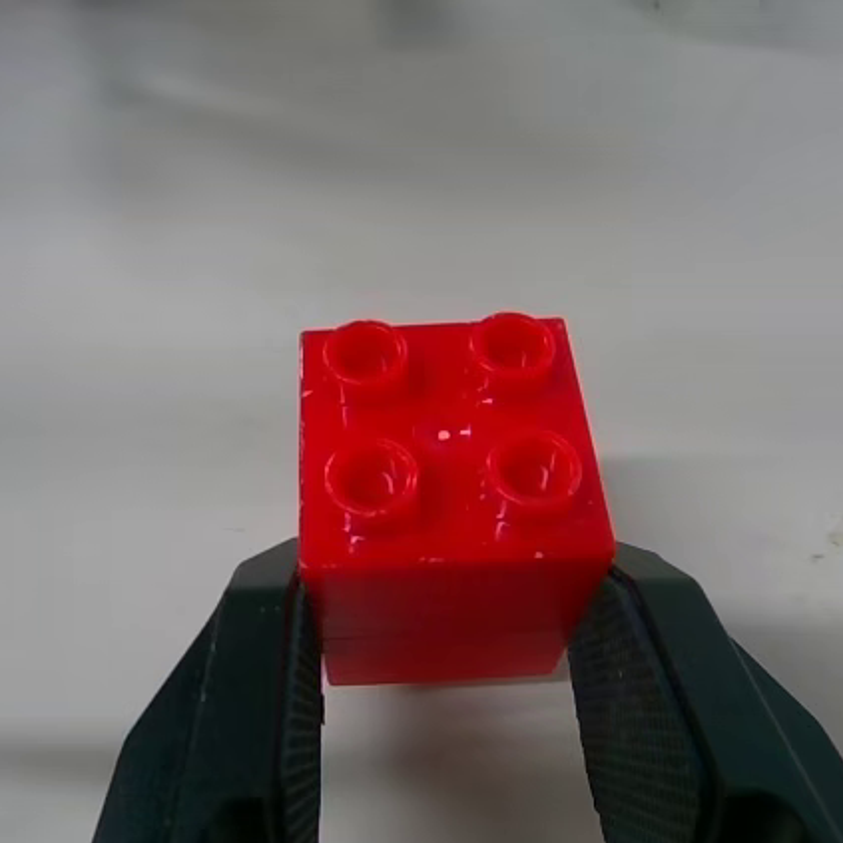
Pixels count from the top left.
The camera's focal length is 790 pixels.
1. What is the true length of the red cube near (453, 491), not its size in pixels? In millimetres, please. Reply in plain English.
I'd guess 43 mm.
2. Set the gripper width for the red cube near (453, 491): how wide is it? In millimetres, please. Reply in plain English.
It's about 30 mm across.
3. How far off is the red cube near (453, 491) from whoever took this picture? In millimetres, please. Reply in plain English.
Somewhere near 79 mm.
